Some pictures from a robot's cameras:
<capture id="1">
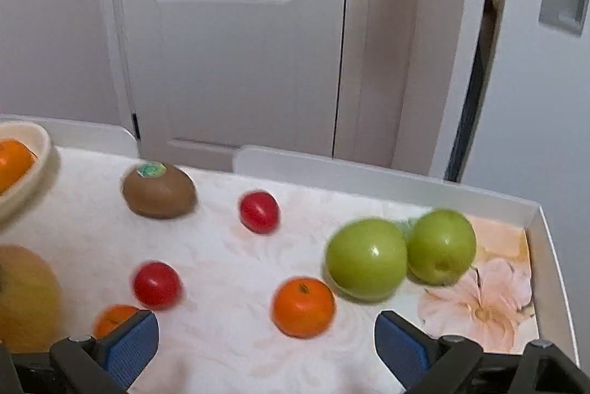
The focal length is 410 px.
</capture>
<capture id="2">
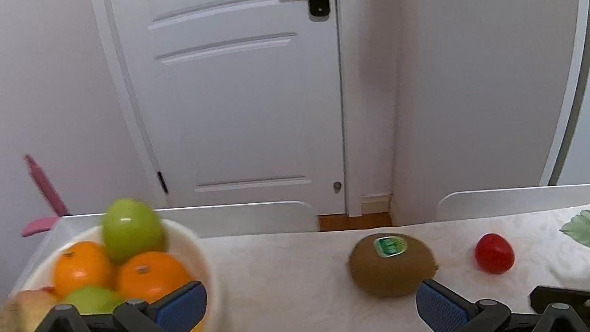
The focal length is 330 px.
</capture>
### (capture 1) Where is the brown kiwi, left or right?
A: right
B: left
B: left

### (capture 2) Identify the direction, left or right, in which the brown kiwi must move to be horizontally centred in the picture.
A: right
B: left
B: left

